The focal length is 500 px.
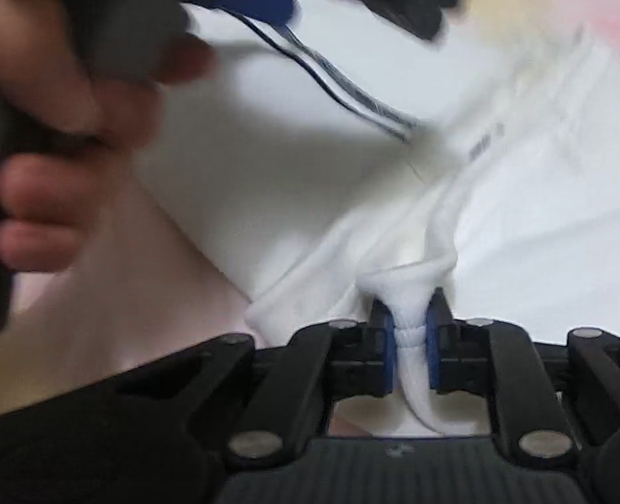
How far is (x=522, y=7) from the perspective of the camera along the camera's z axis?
40.6cm

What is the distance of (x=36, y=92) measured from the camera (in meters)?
0.105

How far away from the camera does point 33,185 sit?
117 mm

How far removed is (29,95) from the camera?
0.105m

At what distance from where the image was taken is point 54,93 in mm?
108

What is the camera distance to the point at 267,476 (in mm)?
58

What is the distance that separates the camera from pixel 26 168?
0.380 ft

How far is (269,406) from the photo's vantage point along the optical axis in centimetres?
7.2
